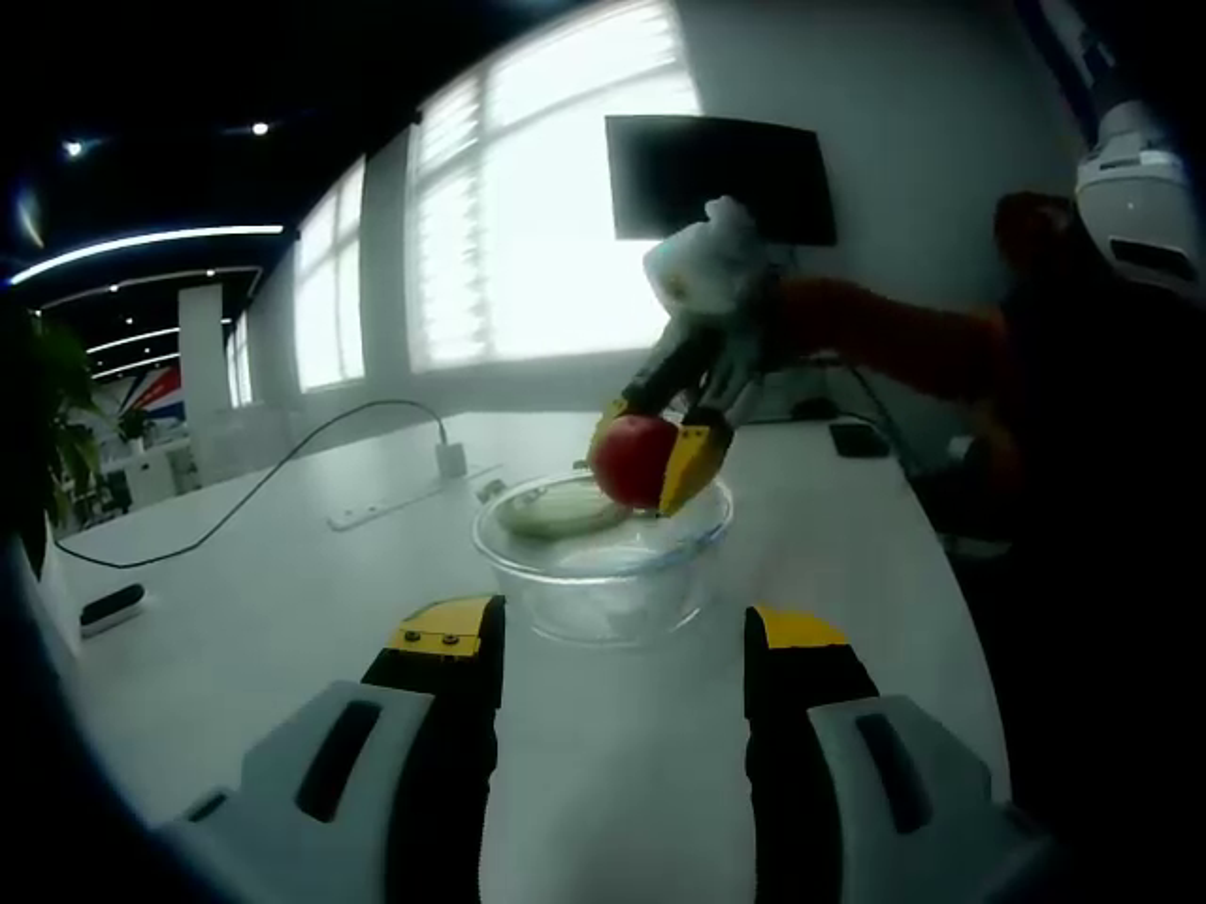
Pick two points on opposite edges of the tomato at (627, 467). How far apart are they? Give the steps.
True span ≈ 5.8 cm
Edge pixels: (618, 501), (642, 416)
Span in pixels = sqrt((642 - 618)^2 + (501 - 416)^2) = 88 px
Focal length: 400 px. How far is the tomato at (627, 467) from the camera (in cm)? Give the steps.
Depth = focal length * true span / span in pixels = 400 * 5.8 / 88 = 26.4 cm
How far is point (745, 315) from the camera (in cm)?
23.7
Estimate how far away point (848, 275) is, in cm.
104.7
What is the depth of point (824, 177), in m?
0.879
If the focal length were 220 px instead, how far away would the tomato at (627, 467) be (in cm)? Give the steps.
Depth = focal length * true span / span in pixels = 220 * 5.8 / 88 = 14.5 cm
